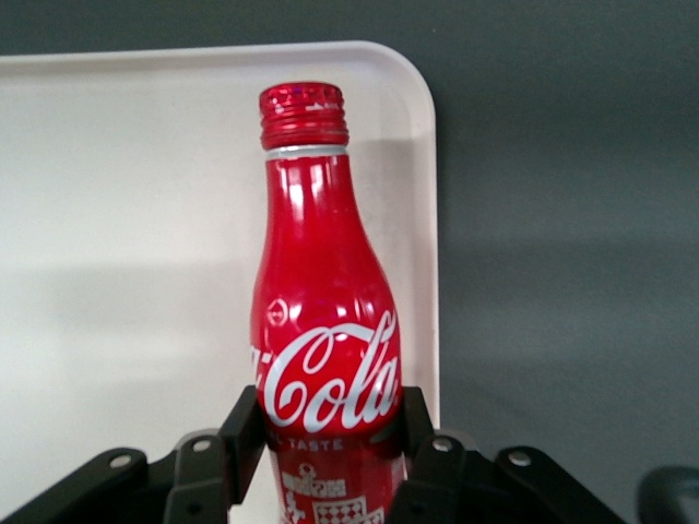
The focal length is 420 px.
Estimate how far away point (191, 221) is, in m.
0.21
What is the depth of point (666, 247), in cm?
20.5
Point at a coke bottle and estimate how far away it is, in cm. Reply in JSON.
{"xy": [324, 317], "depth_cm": 11.8}
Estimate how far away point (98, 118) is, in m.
0.20
